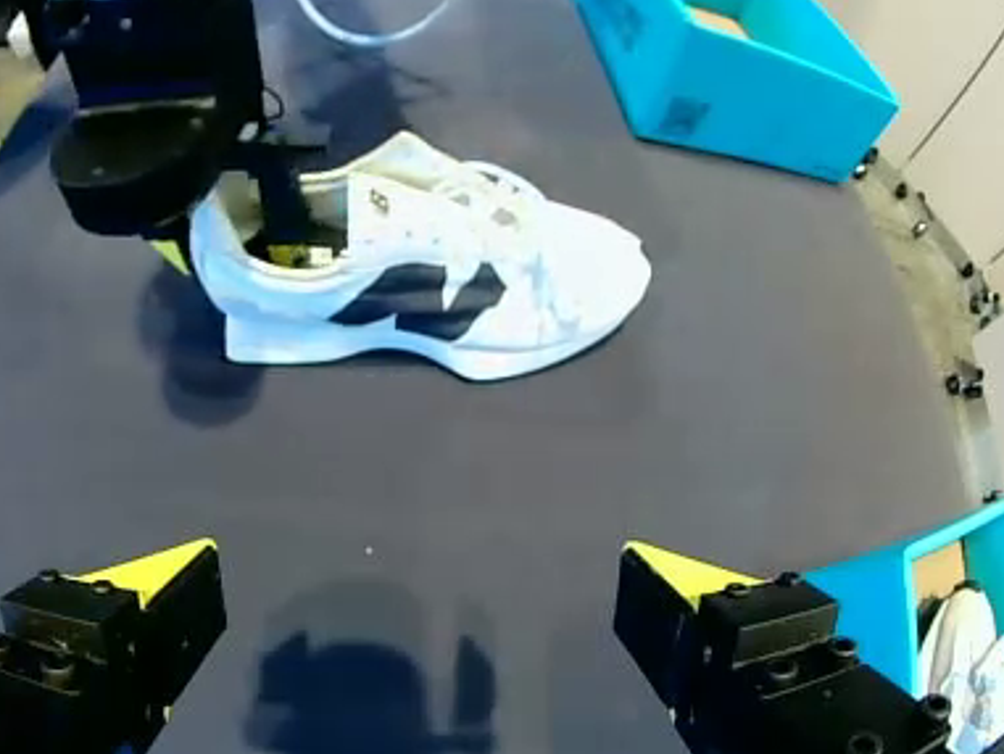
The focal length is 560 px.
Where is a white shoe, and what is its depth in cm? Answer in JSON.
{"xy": [438, 286], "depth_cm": 30.0}
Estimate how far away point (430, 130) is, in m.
0.46
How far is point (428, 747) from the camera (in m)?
0.25
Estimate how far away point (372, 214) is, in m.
0.27
